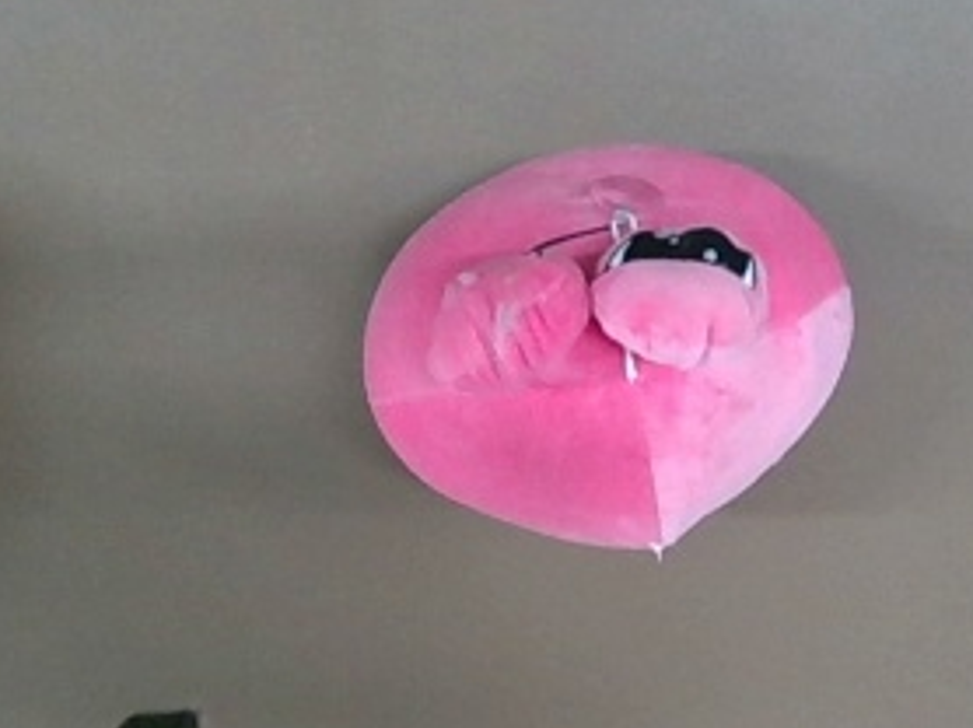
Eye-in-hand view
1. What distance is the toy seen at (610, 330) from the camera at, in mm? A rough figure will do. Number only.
433
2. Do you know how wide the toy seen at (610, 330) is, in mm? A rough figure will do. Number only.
170
